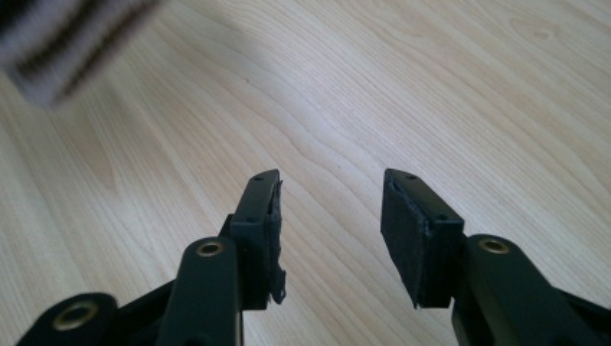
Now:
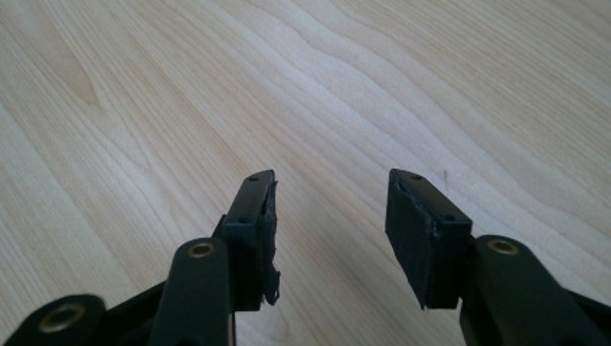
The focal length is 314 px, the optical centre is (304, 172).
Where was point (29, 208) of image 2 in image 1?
[44, 280]
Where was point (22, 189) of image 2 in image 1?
[40, 262]
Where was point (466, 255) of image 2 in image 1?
on the gripper
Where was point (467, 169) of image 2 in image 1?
hidden
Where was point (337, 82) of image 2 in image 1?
[320, 190]
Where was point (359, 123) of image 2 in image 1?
[335, 229]
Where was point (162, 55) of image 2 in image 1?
[174, 150]
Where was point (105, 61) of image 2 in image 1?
[126, 151]
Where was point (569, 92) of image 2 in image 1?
[517, 217]
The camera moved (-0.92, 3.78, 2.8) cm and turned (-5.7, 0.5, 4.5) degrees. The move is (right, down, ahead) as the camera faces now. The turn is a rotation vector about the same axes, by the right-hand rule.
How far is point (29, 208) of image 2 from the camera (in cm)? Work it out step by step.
In image 1: (44, 280)
Lens distortion: small
Corrected for the turn = (44, 280) rotated by (5.7, -0.5, -4.5) degrees = (56, 266)
Shift in y = 266 - 208 = 58 px
Pixels from centre = 266 - 172 = 94 px
Depth = (focal length * move down - pixels from centre * move ahead) / shift = (314 * 3.78 - 94 * 2.8) / 58 = (1186.92 - 263.2) / 58 = 923.72 / 58 = 15.9 cm
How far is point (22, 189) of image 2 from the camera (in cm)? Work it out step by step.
In image 1: (40, 262)
Lens distortion: small
Corrected for the turn = (40, 262) rotated by (5.7, -0.5, -4.5) degrees = (49, 250)
Shift in y = 250 - 189 = 61 px
Pixels from centre = 250 - 172 = 78 px
Depth = (focal length * move down - pixels from centre * move ahead) / shift = (314 * 3.78 - 78 * 2.8) / 61 = (1186.92 - 218.4) / 61 = 968.52 / 61 = 15.9 cm
